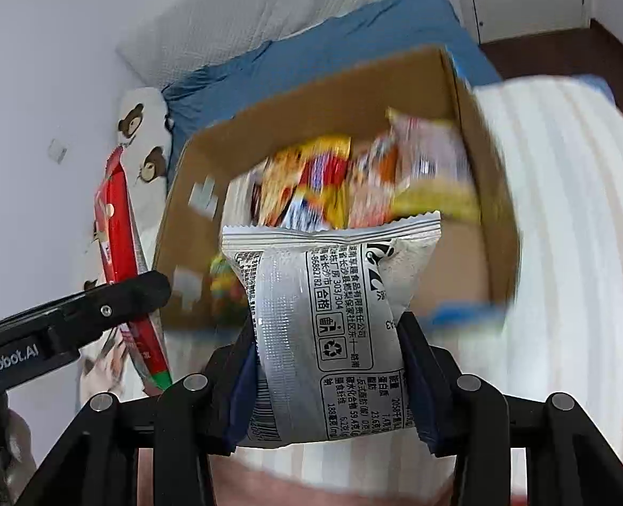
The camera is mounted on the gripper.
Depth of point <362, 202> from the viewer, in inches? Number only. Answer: 12.0
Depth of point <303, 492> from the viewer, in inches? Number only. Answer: 10.2
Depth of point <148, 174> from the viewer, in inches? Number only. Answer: 42.3
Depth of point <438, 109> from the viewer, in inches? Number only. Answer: 11.8
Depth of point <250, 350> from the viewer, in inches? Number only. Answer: 3.7
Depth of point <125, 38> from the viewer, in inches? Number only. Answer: 44.9
